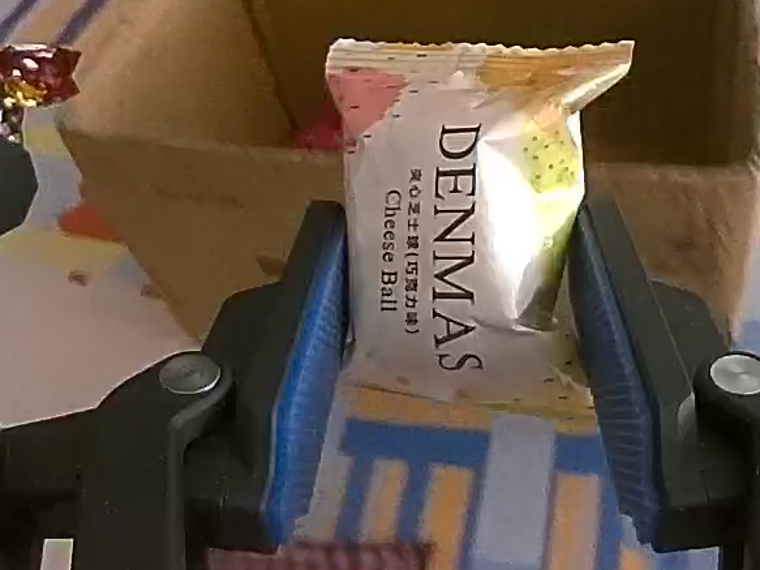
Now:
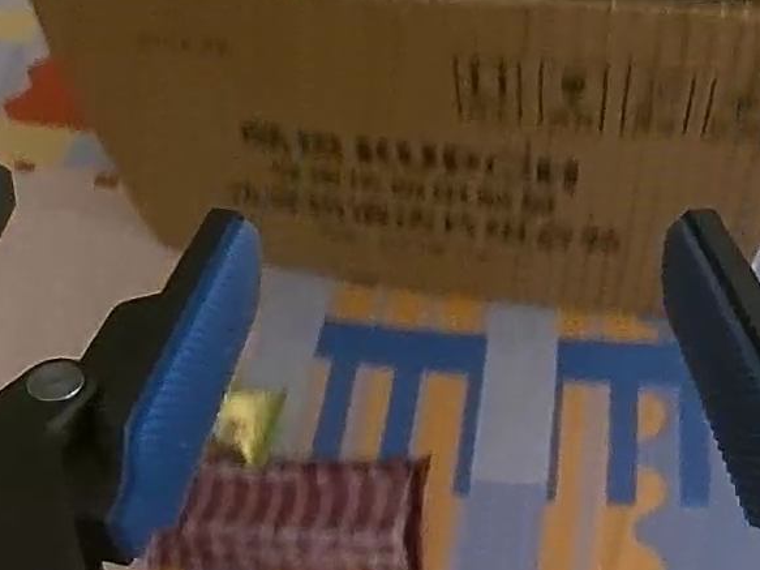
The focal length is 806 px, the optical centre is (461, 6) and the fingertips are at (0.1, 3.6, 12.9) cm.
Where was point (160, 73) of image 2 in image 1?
[186, 217]
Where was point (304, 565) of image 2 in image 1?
out of view
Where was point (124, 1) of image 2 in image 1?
[146, 161]
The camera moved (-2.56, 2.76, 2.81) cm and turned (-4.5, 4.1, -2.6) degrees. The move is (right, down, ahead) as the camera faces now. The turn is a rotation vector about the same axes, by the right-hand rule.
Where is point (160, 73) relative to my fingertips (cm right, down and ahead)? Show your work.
Match in image 1: (186, 217)
Lens distortion: too large to triangulate
Estimated depth ≈ 22.6 cm
Right of the camera ≈ -8.9 cm
Down from the camera ≈ 2.0 cm
Offset = (right, down, depth) - fingertips = (-8.9, 2.0, 22.6) - (0.1, 3.6, 12.9) = (-9.0, -1.6, 9.7) cm
Between the fingers? no
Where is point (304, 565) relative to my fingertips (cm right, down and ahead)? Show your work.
Match in image 1: out of view, so can't triangulate
Estimated depth ≈ 19.9 cm
Right of the camera ≈ -4.8 cm
Down from the camera ≈ 17.0 cm
Offset = (right, down, depth) - fingertips = (-4.8, 17.0, 19.9) - (0.1, 3.6, 12.9) = (-4.9, 13.4, 7.0) cm
Between the fingers? no
